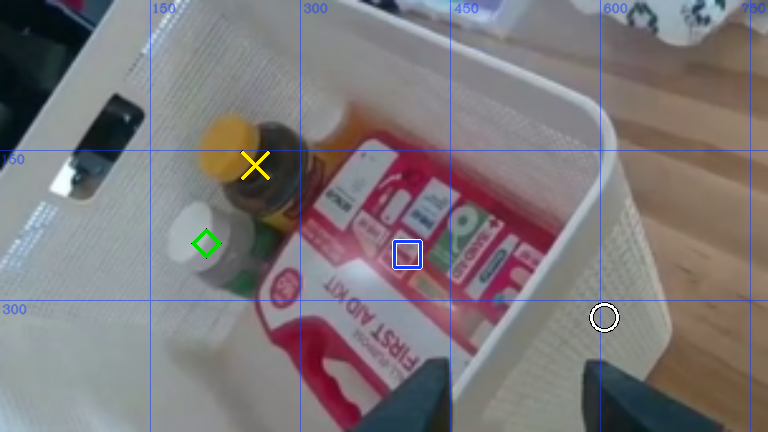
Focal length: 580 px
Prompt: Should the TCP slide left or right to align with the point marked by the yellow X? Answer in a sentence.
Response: In the photo, the point marked by the yellow X is found to the left of the gripper.

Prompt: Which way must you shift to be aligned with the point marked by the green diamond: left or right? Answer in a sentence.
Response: The point marked by the green diamond lies to the gripper's left.

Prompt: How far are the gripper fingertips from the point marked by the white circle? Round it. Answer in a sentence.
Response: The point marked by the white circle is located 0.12 m from the end effector's fingertips.

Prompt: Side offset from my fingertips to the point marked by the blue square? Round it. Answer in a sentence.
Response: The lateral shift required before the jaws line up with the point marked by the blue square is 0.05 m left.

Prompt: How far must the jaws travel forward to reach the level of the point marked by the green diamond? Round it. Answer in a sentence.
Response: Looking down the gripper's axis, the fingertips are behind the point marked by the green diamond by 0.30 m.

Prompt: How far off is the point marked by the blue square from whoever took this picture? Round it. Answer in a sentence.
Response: In this image, the depth of the point marked by the blue square is roughly 0.36 m.

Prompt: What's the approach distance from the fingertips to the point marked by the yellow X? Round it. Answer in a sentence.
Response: Looking down the gripper's axis, the fingertips are behind the point marked by the yellow X by 0.32 m.

